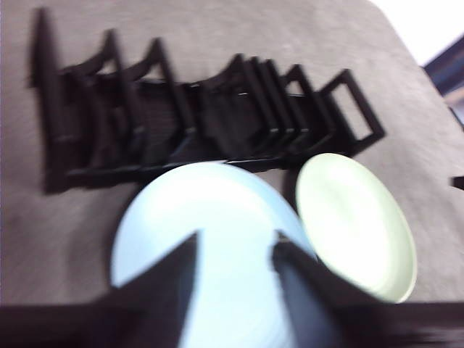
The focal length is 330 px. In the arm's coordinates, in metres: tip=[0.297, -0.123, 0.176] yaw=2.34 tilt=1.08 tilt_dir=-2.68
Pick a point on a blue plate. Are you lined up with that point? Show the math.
Blue plate: pixel (210, 239)
Going straight down, the gripper lands at: (131, 325)
Offset right in the picture ~ 0.060 m
Offset up in the picture ~ 0.082 m
Picture right, in the arm's axes = (cos(yaw), sin(yaw)) = (cos(2.34), sin(2.34)) = (-0.696, 0.718)
Picture up, in the arm's axes = (-sin(yaw), cos(yaw)) = (-0.718, -0.696)
Move = offset right * picture right + offset up * picture up = 0.060 * (-0.696, 0.718) + 0.082 * (-0.718, -0.696) = (-0.101, -0.014) m
New position = tip + move = (0.297, -0.123) + (-0.101, -0.014) = (0.196, -0.137) m
Distance to move = sqrt((-0.101)**2 + (-0.014)**2) = 0.102 m
Lined up (within 0.02 m)? 0.102 >= 0.02, so no
